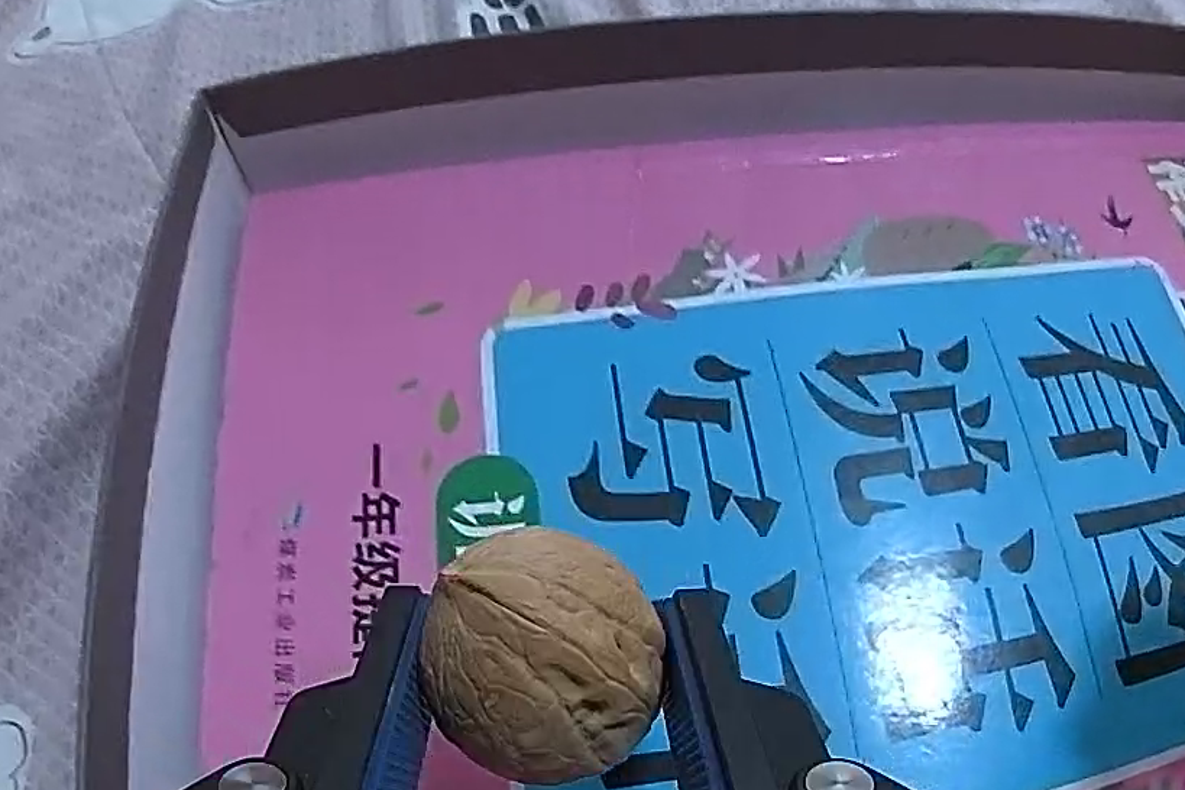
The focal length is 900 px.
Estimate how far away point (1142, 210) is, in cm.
19.2
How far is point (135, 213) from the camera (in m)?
0.21
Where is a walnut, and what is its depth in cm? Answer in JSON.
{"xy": [541, 654], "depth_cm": 9.7}
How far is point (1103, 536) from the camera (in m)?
0.15
